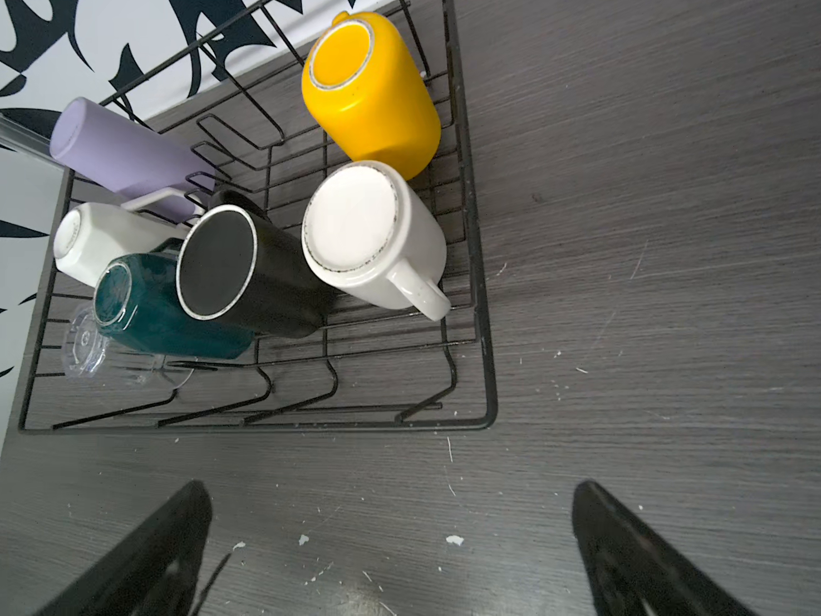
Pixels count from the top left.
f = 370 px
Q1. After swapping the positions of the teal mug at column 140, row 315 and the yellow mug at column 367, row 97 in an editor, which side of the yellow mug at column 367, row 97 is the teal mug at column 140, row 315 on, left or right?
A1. right

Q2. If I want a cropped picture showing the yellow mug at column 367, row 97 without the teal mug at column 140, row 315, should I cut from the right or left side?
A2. left

